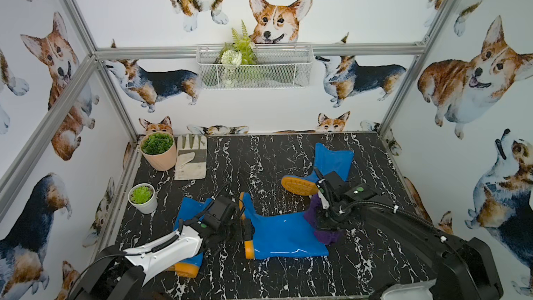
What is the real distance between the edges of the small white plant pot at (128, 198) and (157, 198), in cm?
9.9
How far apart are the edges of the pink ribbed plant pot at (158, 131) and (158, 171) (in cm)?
16.8
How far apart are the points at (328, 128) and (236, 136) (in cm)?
45.0
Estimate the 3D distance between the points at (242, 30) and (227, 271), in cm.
76.5
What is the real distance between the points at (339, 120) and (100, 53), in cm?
102.5
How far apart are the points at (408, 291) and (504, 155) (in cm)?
46.3
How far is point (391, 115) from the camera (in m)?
1.17
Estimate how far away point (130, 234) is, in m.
0.93
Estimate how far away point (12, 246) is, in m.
0.61
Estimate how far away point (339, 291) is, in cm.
80.9
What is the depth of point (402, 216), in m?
0.53
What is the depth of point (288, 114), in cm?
120.6
